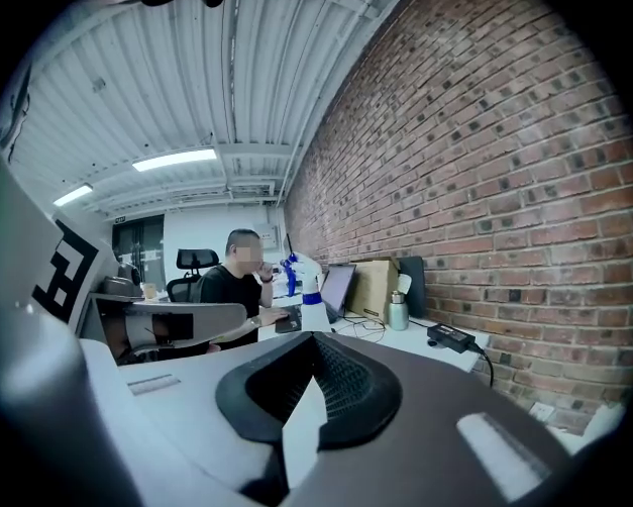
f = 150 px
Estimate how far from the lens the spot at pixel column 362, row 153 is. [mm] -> 853 millimeters
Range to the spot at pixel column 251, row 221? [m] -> 3.246 meters
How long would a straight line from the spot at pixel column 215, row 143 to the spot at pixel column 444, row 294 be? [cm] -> 246.1 centimeters
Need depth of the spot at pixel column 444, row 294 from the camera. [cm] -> 49.4 centimeters
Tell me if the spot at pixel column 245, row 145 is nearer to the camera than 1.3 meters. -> No
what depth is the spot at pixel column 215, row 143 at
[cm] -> 140.3 centimeters
